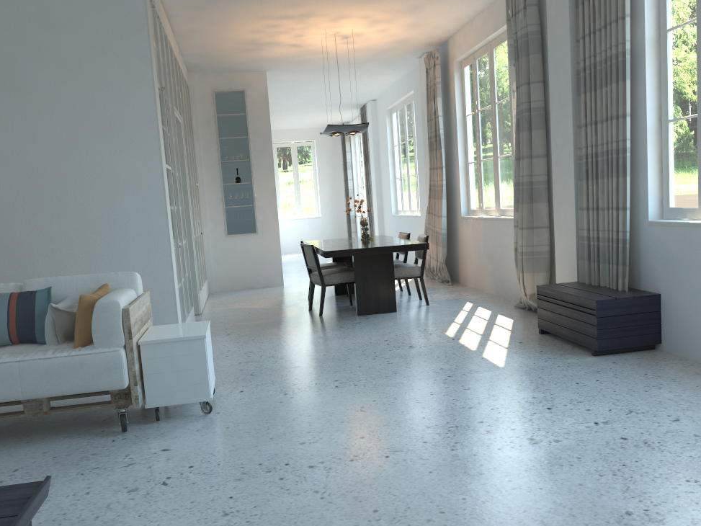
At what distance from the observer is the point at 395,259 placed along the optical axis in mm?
8088

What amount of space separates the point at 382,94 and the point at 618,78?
26.2 ft

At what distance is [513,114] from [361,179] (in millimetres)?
8972

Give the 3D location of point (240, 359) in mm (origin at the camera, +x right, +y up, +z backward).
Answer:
(-882, -781, -5144)

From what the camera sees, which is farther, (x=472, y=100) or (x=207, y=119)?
(x=207, y=119)

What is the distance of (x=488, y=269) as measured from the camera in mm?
7682

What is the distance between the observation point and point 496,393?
150 inches

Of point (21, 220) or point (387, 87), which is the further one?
point (387, 87)

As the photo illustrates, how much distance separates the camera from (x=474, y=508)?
7.96 ft

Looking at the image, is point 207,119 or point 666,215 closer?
point 666,215

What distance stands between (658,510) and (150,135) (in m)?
4.27

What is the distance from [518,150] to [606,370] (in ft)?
8.84

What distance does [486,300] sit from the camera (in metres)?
7.22

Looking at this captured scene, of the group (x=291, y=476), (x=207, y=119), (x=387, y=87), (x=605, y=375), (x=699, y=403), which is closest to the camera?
(x=291, y=476)

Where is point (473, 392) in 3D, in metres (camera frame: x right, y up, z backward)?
(0.75, -0.79, -3.87)

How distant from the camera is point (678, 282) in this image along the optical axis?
430 centimetres

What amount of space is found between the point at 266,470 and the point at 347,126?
206 inches

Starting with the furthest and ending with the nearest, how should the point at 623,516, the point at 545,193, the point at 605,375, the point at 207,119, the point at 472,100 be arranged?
the point at 207,119 → the point at 472,100 → the point at 545,193 → the point at 605,375 → the point at 623,516

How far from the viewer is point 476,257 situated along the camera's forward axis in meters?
8.03

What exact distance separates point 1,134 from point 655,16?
4.82 metres

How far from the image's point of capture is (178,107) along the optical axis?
7169 millimetres

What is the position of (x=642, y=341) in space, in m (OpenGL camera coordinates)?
(2.06, -0.55, -4.50)

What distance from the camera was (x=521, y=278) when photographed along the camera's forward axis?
6.09 m
